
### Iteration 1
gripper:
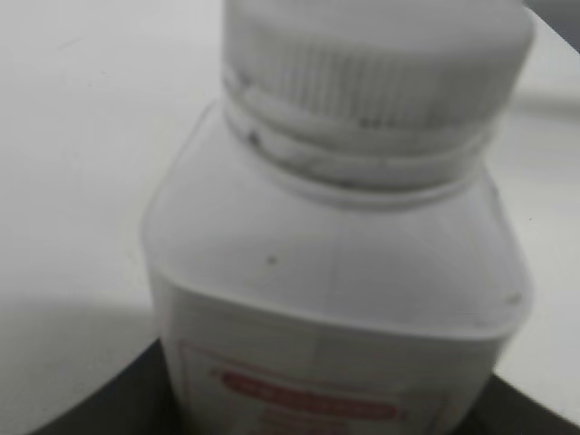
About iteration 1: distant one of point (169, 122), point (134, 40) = point (134, 40)

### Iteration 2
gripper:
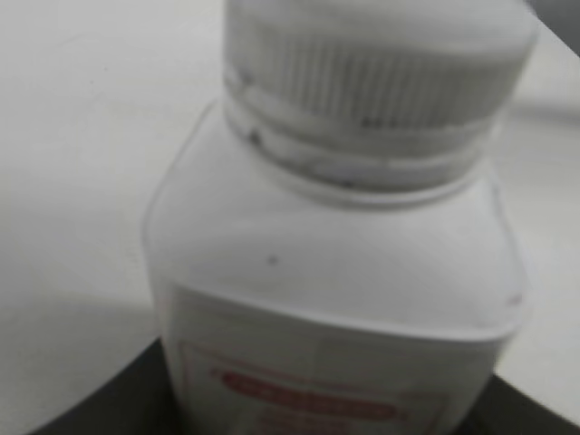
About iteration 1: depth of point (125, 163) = 0.226 metres

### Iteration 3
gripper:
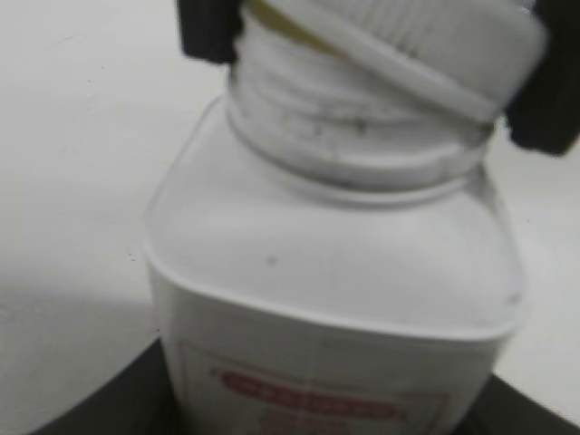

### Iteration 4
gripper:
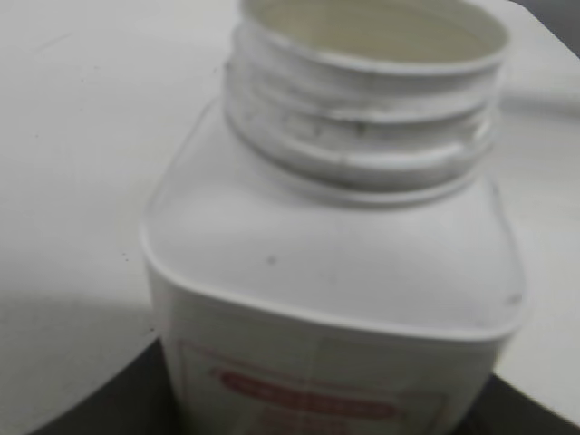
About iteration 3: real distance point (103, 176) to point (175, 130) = 0.053 metres
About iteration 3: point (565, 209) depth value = 0.241 metres
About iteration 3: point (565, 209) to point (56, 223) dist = 0.250 metres
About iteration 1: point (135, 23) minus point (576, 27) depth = -0.254 metres
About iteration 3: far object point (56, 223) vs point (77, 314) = point (56, 223)
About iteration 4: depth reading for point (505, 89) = 0.359 metres
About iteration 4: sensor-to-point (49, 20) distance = 0.336 metres
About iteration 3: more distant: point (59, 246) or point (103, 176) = point (103, 176)
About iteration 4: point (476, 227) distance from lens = 0.224 metres
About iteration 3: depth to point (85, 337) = 0.149 metres
